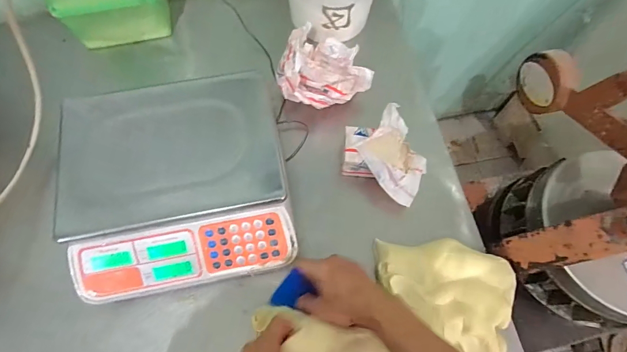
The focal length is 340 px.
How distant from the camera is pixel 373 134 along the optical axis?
0.573 metres

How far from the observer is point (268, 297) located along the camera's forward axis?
21.47 inches

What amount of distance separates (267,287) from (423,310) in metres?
0.237

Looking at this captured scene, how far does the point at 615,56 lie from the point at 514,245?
89.5 centimetres

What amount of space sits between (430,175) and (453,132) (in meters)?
1.070

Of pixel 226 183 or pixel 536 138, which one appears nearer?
pixel 226 183

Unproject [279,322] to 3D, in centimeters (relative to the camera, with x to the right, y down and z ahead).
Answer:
(-4.4, 18.9, 44.2)

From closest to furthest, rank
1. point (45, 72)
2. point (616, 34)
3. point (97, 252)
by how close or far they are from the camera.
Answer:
point (97, 252) < point (45, 72) < point (616, 34)

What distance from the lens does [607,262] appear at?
0.547m

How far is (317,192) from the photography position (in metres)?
0.640

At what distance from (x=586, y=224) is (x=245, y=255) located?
49.3cm

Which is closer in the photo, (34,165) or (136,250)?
(136,250)

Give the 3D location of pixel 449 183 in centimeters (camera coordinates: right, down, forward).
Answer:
(24.6, 1.3, 62.3)

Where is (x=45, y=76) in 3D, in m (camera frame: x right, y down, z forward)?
(-0.578, -0.216, 0.743)

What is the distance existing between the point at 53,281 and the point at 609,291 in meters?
0.876

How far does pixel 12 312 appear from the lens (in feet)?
1.756

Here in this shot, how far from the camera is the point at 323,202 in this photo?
63.9cm

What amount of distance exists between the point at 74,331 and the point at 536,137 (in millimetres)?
1559

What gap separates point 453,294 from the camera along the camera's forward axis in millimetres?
502

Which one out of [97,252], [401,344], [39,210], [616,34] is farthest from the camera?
[616,34]

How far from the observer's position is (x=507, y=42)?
115.6 cm

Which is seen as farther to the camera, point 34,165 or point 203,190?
point 34,165

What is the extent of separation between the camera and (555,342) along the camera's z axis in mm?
665
